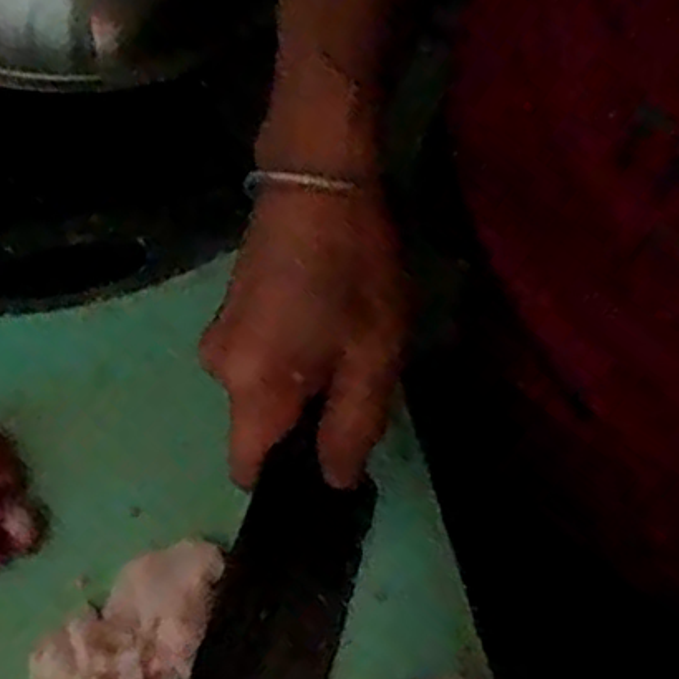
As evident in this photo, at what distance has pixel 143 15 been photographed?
58.3 centimetres

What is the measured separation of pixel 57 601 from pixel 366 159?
0.231 meters

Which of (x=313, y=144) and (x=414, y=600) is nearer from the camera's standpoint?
(x=313, y=144)

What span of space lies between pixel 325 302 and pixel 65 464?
0.551 ft

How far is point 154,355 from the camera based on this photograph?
0.468m

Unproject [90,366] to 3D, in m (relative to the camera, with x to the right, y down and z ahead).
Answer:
(-0.120, 0.013, 0.463)

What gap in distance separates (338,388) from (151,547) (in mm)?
135

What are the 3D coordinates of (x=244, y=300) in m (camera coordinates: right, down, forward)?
(-0.036, -0.015, 0.365)

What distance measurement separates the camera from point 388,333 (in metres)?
0.354

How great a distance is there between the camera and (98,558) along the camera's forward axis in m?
0.430

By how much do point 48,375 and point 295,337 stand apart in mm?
165

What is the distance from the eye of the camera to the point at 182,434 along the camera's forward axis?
1.495 ft

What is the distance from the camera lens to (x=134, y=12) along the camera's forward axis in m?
0.583

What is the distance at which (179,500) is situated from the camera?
44.3cm

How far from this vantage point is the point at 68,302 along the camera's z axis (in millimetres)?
479

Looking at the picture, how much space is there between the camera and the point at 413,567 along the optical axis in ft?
1.415

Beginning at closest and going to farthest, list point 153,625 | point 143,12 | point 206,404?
point 153,625 → point 206,404 → point 143,12

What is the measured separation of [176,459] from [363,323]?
0.144 m

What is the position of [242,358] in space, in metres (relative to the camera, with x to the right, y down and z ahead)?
(-0.035, 0.007, 0.354)

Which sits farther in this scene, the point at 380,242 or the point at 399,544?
the point at 399,544

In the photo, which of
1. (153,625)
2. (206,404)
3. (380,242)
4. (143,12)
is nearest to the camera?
(380,242)

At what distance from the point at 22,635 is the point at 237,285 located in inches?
7.12

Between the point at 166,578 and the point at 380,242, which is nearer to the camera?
the point at 380,242
